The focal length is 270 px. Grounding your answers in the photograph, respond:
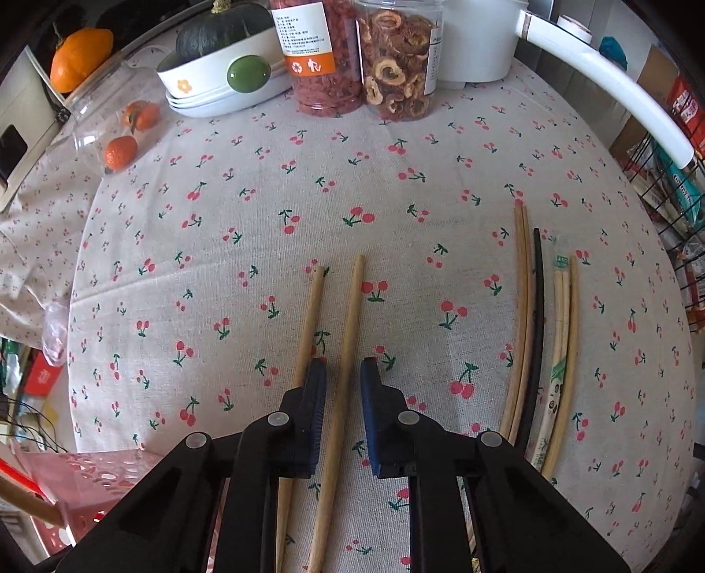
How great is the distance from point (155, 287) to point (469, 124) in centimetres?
26.8

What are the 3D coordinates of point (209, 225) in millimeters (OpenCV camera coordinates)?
(-91, -49, 162)

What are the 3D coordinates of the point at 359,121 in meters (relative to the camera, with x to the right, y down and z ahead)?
(0.012, -0.137, 0.179)

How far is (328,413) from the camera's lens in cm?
12.2

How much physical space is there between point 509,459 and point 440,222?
0.419 ft

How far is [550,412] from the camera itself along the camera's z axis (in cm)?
10.2

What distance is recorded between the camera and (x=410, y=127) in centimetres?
17.3

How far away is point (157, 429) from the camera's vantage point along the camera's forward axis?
0.125 meters

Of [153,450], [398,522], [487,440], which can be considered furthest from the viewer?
[153,450]

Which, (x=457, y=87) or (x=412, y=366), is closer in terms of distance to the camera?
(x=412, y=366)

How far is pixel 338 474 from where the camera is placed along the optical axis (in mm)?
111

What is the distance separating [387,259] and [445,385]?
7.2 cm

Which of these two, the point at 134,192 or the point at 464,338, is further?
the point at 134,192

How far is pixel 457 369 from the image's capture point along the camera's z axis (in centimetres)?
12.2

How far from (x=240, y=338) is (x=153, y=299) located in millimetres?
76

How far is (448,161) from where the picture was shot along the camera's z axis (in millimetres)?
160

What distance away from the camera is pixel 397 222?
149 millimetres

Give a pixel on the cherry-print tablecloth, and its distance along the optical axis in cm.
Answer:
(265, 199), 16.3 cm
